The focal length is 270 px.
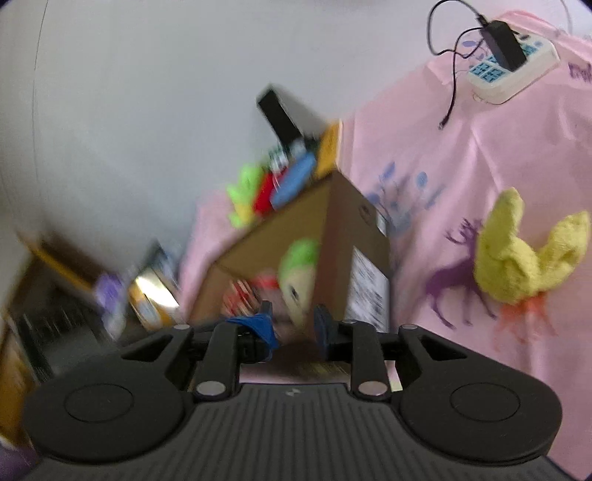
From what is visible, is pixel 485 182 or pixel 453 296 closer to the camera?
pixel 453 296

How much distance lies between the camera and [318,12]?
1.526 ft

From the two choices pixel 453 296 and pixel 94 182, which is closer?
pixel 453 296

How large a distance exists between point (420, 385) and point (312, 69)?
2.317 feet

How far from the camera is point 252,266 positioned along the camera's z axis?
49.5 centimetres

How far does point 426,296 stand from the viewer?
24.3cm

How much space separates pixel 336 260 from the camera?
238mm

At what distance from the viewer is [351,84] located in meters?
0.601

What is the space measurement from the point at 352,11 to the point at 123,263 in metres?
1.972

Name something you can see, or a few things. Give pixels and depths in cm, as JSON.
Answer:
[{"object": "box", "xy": [355, 229], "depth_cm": 27.9}, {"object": "yellow plush", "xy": [525, 255], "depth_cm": 15.2}]

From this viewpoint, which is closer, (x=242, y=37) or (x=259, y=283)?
(x=259, y=283)

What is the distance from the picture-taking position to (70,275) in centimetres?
152.0

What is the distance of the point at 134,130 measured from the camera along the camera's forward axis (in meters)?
0.809

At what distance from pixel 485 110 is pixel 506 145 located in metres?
0.092

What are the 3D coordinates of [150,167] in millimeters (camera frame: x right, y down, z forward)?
(-566, -289, 945)

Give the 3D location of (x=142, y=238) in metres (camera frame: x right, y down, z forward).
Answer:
(-0.847, -0.015, 1.371)

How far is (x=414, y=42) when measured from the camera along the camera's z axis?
1.551 ft

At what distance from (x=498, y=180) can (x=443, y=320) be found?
16.6 centimetres
